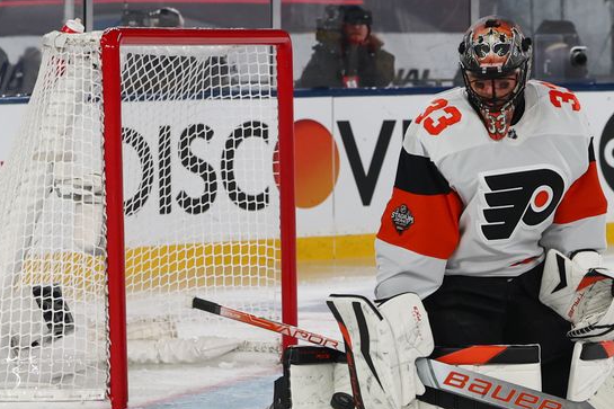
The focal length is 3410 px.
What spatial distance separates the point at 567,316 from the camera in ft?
25.6

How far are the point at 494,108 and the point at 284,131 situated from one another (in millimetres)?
2152

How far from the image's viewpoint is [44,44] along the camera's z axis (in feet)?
29.1

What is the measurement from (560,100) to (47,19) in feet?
27.4

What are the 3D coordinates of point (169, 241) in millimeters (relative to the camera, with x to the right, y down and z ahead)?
(-416, 112, 10311)

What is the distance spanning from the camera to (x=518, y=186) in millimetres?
7494

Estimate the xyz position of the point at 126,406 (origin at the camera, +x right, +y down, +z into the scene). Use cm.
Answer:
(-44, 50, 838)

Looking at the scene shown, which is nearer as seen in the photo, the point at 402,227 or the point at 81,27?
the point at 402,227

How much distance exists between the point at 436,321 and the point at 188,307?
2.49 m

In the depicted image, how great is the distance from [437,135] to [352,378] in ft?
1.90

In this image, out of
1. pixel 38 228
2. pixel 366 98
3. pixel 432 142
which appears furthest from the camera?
pixel 366 98

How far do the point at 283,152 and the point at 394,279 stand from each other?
215cm

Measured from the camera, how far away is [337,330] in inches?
438

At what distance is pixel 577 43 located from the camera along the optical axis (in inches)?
703

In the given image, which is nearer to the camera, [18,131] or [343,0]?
[18,131]

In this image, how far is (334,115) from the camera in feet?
50.2

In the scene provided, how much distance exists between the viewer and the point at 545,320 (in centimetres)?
784

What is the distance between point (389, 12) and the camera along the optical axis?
57.9ft

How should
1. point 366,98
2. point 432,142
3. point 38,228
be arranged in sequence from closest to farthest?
point 432,142, point 38,228, point 366,98

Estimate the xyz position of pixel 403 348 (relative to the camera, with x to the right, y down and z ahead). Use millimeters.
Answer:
(204, 304, 7186)

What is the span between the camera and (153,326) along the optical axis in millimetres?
9953

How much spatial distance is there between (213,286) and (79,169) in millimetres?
1639
